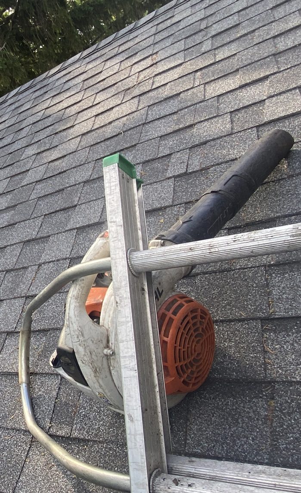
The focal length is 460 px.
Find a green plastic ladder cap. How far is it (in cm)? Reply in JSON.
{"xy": [122, 166], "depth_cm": 71.0}
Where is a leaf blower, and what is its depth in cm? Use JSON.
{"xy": [172, 305], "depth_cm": 76.1}
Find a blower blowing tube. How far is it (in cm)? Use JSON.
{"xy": [230, 190], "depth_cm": 100.4}
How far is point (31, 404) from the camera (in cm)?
103.2
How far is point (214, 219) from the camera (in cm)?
94.5
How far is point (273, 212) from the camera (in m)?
1.03
